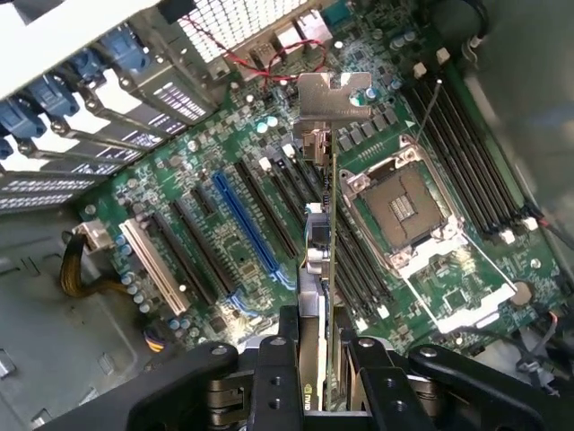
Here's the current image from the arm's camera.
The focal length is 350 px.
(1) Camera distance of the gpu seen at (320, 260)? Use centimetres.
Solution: roughly 15.1 cm
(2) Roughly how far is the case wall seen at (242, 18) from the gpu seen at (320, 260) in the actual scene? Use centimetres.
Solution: roughly 15.3 cm
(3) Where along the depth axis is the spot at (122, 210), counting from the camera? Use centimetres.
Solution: roughly 28.9 cm
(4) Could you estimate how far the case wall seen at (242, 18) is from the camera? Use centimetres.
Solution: roughly 20.7 cm
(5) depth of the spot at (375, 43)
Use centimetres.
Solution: roughly 27.4 cm
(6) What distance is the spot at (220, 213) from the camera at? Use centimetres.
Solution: roughly 28.8 cm
